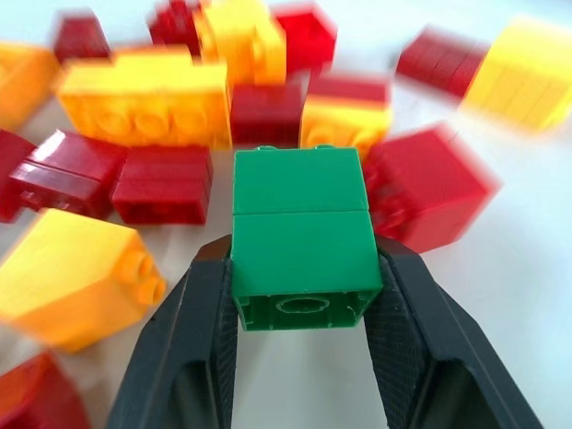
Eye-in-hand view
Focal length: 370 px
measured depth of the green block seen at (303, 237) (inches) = 3
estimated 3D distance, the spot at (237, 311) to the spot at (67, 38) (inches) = 7
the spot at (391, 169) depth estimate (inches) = 5
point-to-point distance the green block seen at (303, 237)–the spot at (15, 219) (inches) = 5
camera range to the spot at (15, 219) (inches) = 5
